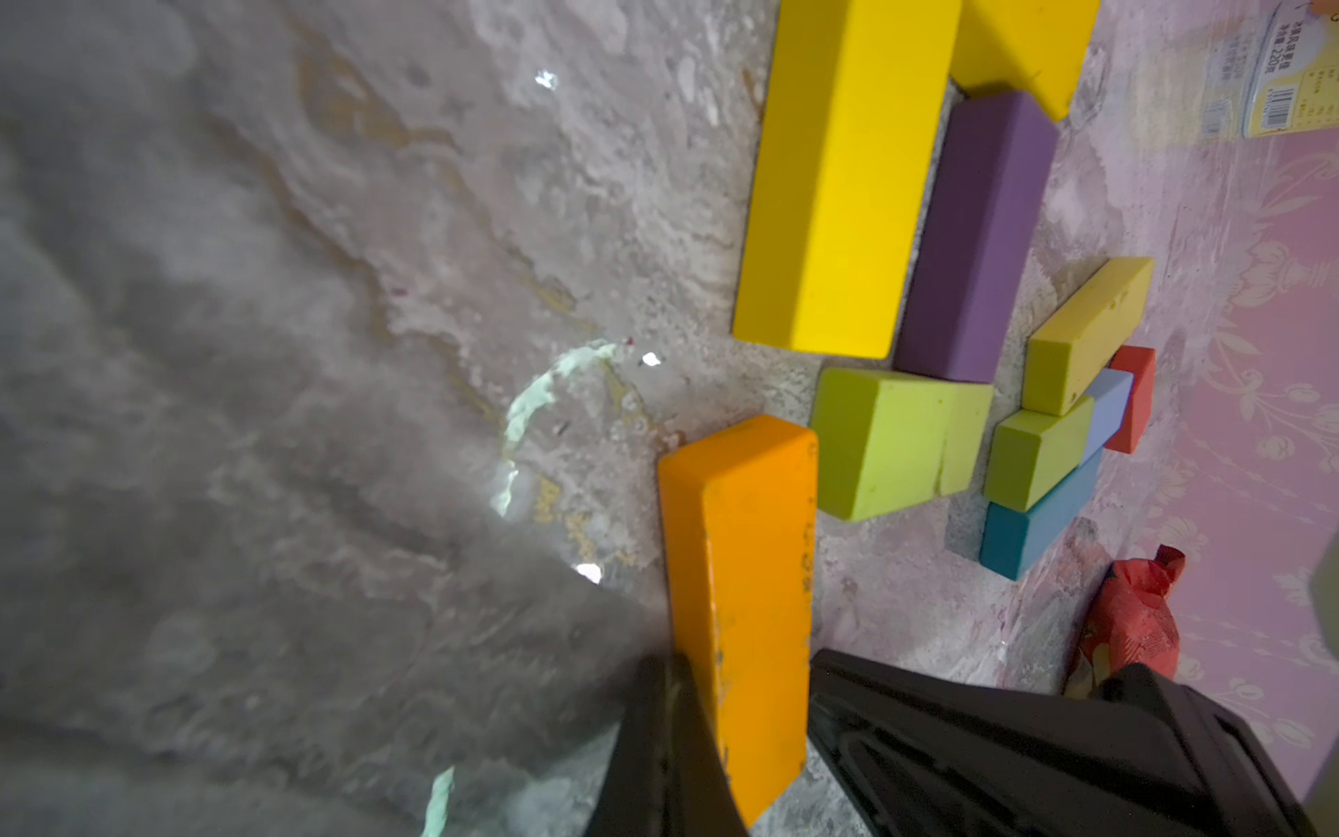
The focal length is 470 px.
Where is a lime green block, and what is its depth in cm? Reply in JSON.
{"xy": [890, 441], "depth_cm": 10.2}
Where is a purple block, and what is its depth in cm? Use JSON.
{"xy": [978, 240], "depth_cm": 10.8}
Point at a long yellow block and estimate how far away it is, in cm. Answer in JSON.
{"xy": [833, 181], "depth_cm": 7.3}
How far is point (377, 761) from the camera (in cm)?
6.7
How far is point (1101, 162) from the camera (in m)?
0.180
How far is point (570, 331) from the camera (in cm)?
6.9
